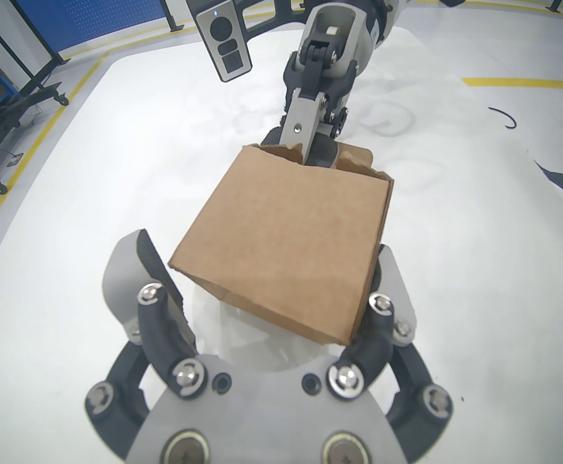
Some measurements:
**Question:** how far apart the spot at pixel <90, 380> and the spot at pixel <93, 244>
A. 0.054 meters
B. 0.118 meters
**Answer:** B

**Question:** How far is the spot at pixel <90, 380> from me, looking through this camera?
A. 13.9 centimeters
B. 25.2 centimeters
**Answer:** A

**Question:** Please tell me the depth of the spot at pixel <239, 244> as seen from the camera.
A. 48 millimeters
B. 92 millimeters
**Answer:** B

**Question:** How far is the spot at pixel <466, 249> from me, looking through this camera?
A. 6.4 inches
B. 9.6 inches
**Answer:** A

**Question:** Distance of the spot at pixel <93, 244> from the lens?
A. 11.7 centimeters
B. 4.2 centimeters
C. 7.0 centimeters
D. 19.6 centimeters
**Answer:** D

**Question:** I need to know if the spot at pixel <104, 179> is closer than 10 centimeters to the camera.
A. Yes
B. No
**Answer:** B

